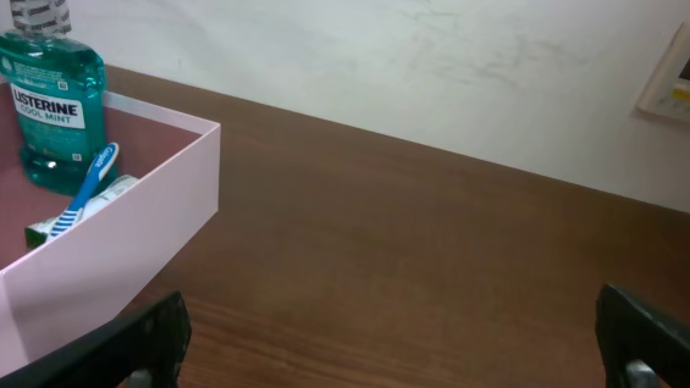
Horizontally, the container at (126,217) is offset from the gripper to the left.
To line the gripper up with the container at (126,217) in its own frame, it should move 159 mm to the left and 60 mm down.
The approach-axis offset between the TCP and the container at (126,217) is 138 mm.
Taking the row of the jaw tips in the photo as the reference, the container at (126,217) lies above it.
